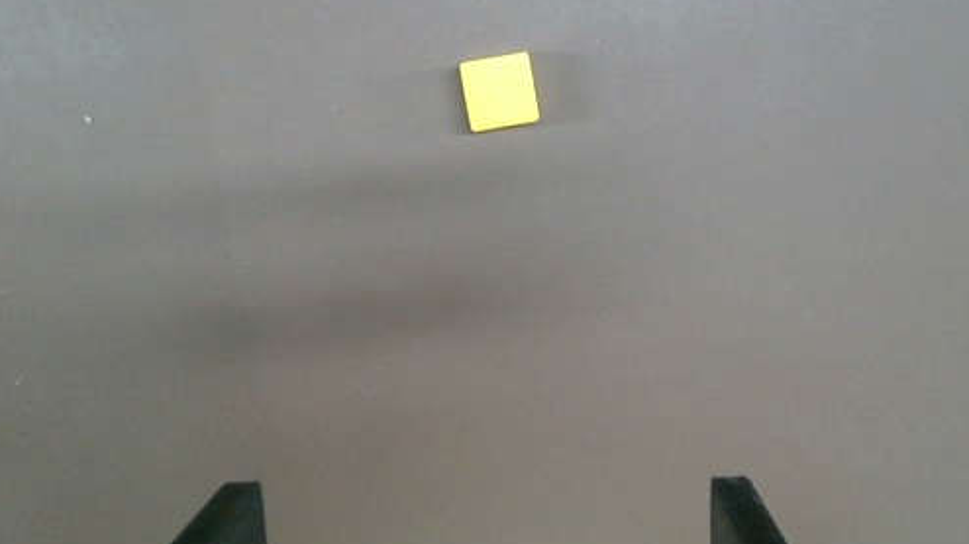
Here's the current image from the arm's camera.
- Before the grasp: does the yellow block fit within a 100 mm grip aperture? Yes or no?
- Yes
